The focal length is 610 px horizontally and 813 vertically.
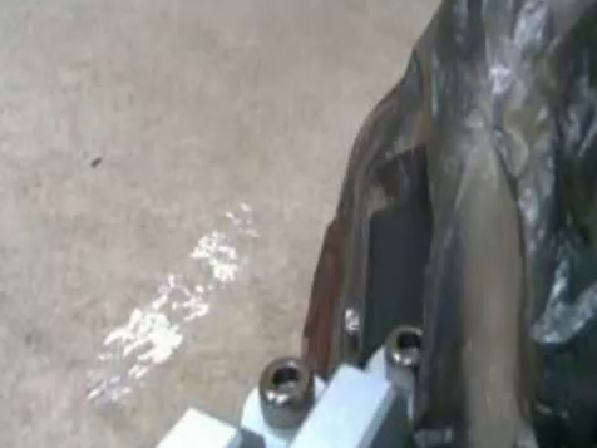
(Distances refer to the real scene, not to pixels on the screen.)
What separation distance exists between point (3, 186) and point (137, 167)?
0.377ft

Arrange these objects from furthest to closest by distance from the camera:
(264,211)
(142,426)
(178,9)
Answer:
(178,9)
(264,211)
(142,426)

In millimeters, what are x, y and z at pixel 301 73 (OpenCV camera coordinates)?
(5, -125, 681)

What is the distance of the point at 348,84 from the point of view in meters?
0.67

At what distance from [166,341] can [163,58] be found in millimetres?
282

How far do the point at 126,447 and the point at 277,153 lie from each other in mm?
252

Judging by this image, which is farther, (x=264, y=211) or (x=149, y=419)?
(x=264, y=211)

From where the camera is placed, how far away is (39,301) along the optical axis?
0.52 metres

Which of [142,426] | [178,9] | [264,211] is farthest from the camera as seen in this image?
[178,9]

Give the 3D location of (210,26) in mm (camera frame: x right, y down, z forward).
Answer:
(-100, -171, 723)

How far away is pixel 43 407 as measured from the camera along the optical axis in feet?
1.55

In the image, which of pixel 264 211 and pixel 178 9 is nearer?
pixel 264 211

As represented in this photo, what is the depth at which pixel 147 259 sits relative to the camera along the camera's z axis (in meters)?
0.54

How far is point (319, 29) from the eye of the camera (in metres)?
0.72

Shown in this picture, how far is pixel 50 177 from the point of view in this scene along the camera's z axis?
1.950 ft

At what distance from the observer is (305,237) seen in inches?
21.98

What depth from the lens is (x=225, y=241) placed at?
1.818 feet

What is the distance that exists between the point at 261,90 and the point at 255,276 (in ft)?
0.63

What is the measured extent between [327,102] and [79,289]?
28.0 cm

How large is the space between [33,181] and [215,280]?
192mm

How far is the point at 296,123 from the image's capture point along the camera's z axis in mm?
638

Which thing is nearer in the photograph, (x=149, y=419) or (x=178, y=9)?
(x=149, y=419)

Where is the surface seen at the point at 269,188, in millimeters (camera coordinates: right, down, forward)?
(-26, -25, 588)
